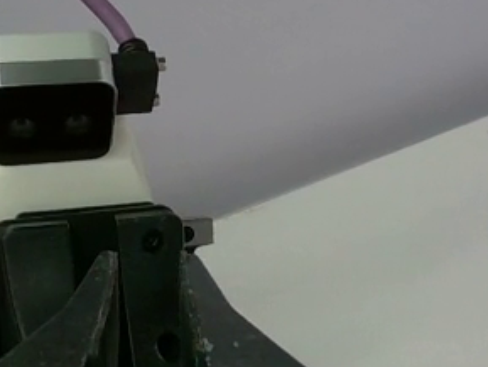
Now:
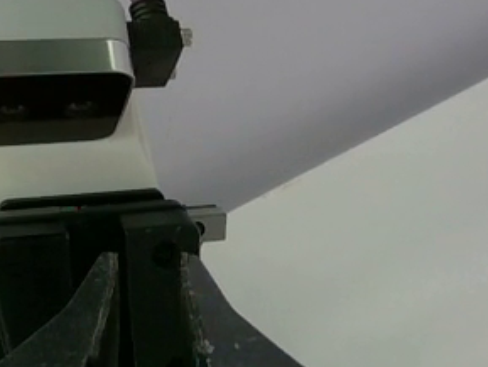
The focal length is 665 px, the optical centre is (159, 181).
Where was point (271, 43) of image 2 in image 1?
[253, 73]
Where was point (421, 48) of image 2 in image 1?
[392, 94]
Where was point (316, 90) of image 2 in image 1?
[290, 123]
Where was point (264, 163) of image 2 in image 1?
[232, 186]
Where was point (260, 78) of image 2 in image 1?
[239, 105]
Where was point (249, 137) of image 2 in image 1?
[220, 160]
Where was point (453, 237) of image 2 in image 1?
[406, 279]
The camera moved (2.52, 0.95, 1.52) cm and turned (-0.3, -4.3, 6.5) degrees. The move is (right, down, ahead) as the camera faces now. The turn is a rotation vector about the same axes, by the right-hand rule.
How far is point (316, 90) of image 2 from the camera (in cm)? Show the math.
Match in image 1: (290, 123)
Lens distortion: small
Without the rotation = (290, 123) rotated by (0.3, 4.3, -6.5) degrees = (335, 101)
Disparity in x = 335 - 316 = 19 px
Pixels from centre = 335 - 159 = 176 px
Depth = (focal length * move right - pixels from centre * move ahead) / disparity = (665 * 2.52 - 176 * 1.52) / 19 = (1675.8 - 267.52) / 19 = 1408.28 / 19 = 74.1 cm
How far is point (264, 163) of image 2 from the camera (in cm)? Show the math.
Match in image 1: (232, 186)
Lens distortion: small
Without the rotation = (232, 186) rotated by (0.3, 4.3, -6.5) degrees = (283, 171)
Disparity in x = 283 - 264 = 19 px
Pixels from centre = 283 - 159 = 124 px
Depth = (focal length * move right - pixels from centre * move ahead) / disparity = (665 * 2.52 - 124 * 1.52) / 19 = (1675.8 - 188.48) / 19 = 1487.32 / 19 = 78.3 cm
